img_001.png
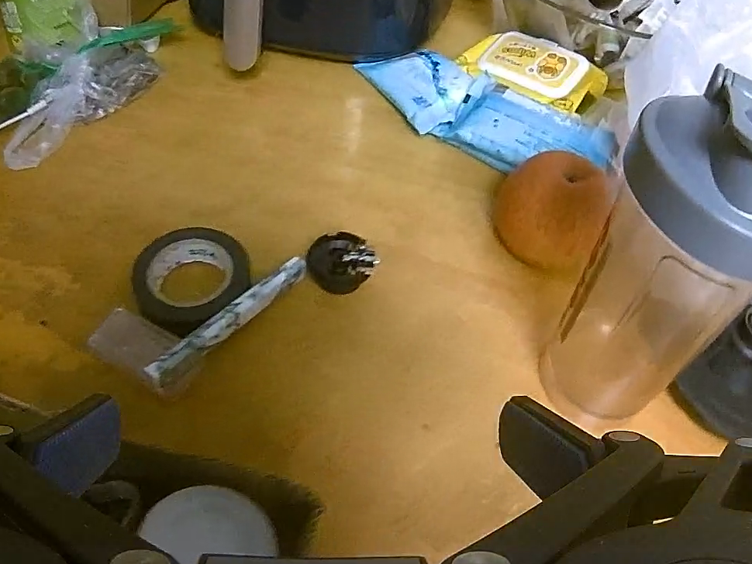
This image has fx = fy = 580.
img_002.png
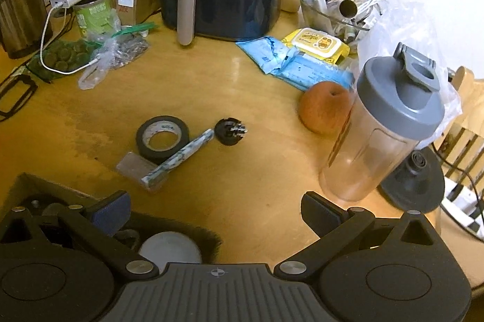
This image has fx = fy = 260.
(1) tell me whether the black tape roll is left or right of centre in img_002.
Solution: left
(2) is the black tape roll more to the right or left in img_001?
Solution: left
